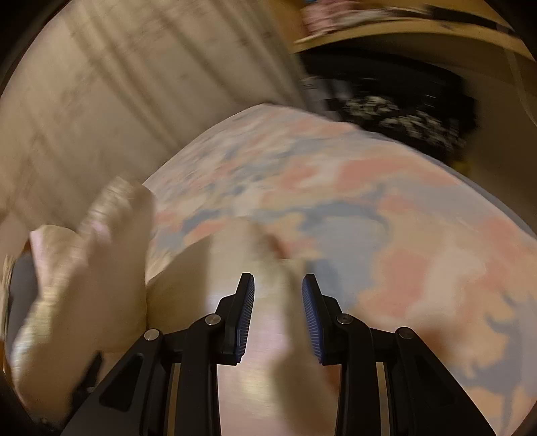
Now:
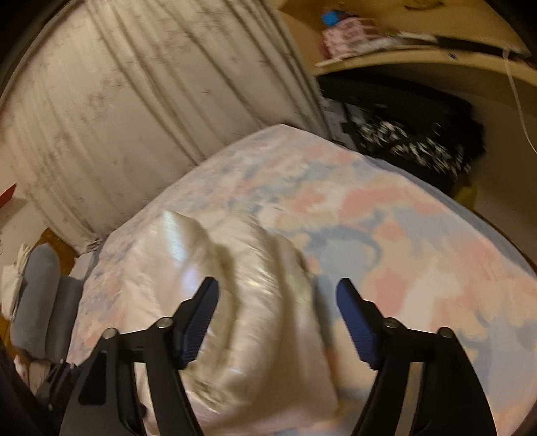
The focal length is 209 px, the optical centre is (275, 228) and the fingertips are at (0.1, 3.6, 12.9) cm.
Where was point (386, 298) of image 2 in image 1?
[402, 281]
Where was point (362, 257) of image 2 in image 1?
[368, 234]
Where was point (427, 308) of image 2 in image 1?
[449, 289]
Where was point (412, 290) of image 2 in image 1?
[431, 268]
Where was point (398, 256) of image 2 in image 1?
[410, 231]
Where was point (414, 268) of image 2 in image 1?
[429, 244]
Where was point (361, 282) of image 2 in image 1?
[370, 264]
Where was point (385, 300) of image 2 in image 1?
[401, 283]
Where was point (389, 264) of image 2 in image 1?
[400, 241]
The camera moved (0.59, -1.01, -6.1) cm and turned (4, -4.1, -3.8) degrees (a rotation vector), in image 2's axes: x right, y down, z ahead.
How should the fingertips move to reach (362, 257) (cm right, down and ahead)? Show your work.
In image 1: (368, 234)
Lens distortion: small
Without the rotation = (368, 234) rotated by (-4, 4.1, 3.8) degrees = (386, 256)
Disparity in x = 386 - 362 = 24 px
Pixels from centre = 386 - 275 = 111 px
Depth = (focal length * move right - pixels from centre * move ahead) / disparity = (209 * 0.59 - 111 * (-6.1)) / 24 = (123.31 - (-677.1)) / 24 = 800.41 / 24 = 33.4 cm
Right of the camera ≈ 14.9 cm
Down from the camera ≈ 5.1 cm
From the fingertips = (right, down, depth) - fingertips = (14.9, 5.1, 33.4) - (0.1, 3.6, 12.9) = (14.8, 1.5, 20.5) cm
Between the fingers? no
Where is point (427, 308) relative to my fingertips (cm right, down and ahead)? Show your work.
In image 1: (449, 289)
Lens distortion: too large to triangulate
Depth ≈ 21.0 cm
Right of the camera ≈ 20.5 cm
Down from the camera ≈ 10.7 cm
From the fingertips = (right, down, depth) - fingertips = (20.5, 10.7, 21.0) - (0.1, 3.6, 12.9) = (20.4, 7.1, 8.1) cm
Between the fingers? no
